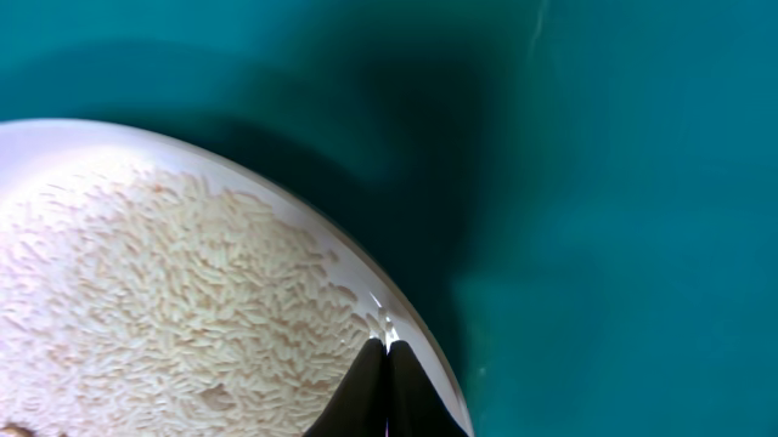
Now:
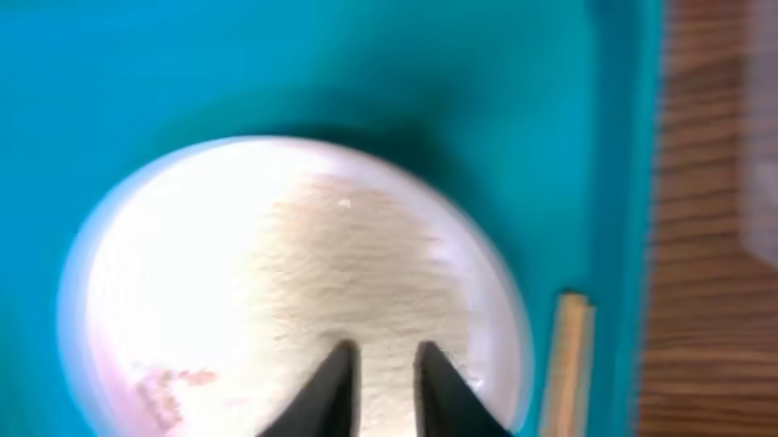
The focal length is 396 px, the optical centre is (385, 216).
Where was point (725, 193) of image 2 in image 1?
out of view
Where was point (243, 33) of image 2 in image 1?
out of view
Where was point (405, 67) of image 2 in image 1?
out of view
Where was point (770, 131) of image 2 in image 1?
out of view
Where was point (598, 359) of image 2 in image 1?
out of view
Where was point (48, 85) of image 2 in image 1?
out of view
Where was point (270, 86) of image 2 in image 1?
out of view
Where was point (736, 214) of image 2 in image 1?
out of view
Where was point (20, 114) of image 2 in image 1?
out of view
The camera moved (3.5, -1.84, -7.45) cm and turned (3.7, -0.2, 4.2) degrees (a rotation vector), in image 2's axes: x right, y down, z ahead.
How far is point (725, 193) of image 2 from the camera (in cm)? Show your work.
Same point in image 1: out of view, so can't triangulate
Estimated depth ≈ 15.5 cm
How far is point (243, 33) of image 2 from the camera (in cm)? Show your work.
Same point in image 1: out of view, so can't triangulate
Estimated depth ≈ 15.5 cm
